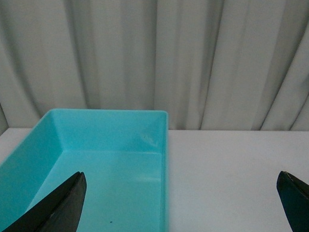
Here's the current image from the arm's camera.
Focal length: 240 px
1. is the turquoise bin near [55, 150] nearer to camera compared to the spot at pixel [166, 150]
No.
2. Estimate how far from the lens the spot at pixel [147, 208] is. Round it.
~39 cm.
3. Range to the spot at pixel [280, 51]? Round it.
~50 cm.
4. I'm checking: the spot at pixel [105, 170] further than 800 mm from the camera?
No.
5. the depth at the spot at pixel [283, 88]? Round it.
~53 cm.
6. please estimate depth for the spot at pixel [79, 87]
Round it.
~54 cm.
